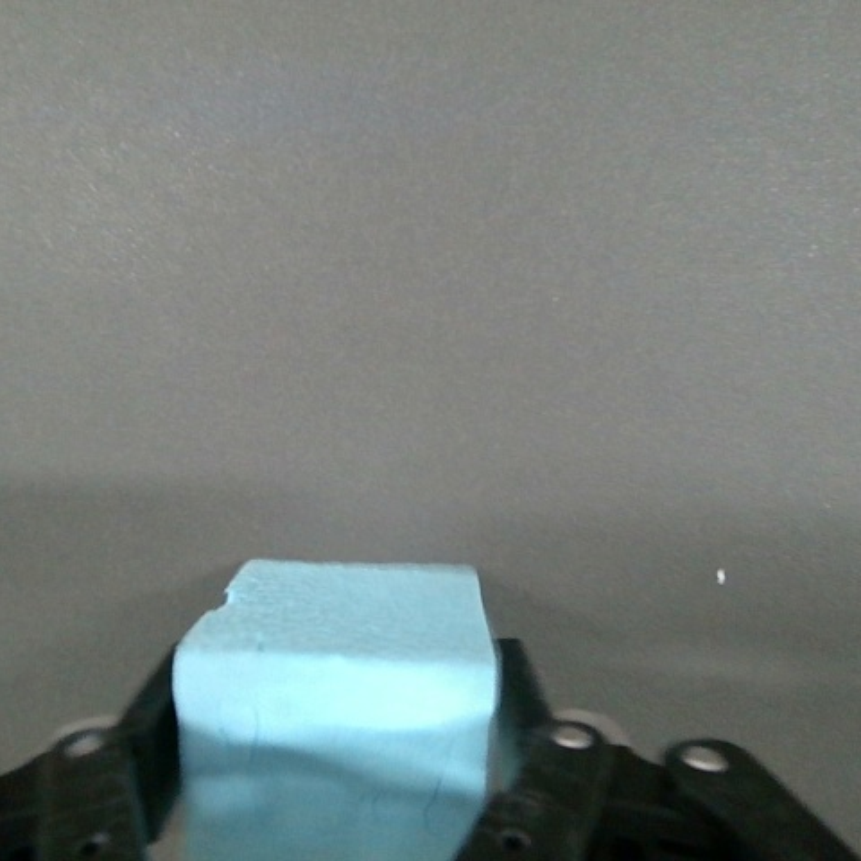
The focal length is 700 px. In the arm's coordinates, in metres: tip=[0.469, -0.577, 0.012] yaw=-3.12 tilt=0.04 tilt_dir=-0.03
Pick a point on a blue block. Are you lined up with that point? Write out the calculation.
Blue block: pixel (332, 716)
Going straight down, the gripper lands at: (349, 701)
Gap right in the picture ~ 0.001 m
Gap up in the picture ~ 0.015 m, ignoring height (the point only appears below the landing spot because of the viewpoint)
Picture right, in the arm's axes = (cos(yaw), sin(yaw)) = (cos(-3.12), sin(-3.12)) = (-1.000, -0.022)
Picture up, in the arm's axes = (-sin(yaw), cos(yaw)) = (0.022, -1.000)
Move = gap right * picture right + gap up * picture up = 0.001 * (-1.000, -0.022) + 0.015 * (0.022, -1.000) = (-0.001, -0.015) m
Target = tip + move = (0.469, -0.577) + (-0.001, -0.015) = (0.468, -0.592) m
Length of the move = sqrt((-0.001)**2 + (-0.015)**2) = 0.015 m
Lined up (within 0.02 m)? 0.015 < 0.02, so yes
